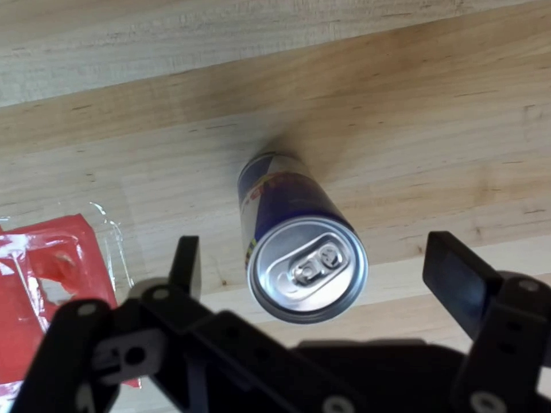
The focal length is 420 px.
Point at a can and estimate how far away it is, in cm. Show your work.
Location: (284, 200)
Edges: (243, 242), (354, 230)
Span in pixels = sqrt((354 - 243)^2 + (242 - 230)^2) = 112 px
Physical span ≈ 4.8 cm
Depth = focal length * physical span / span in pixels = 420 * 4.8 / 112 = 18.0 cm
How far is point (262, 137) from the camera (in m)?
0.278
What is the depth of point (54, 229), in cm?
29.6
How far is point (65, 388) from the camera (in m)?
0.083
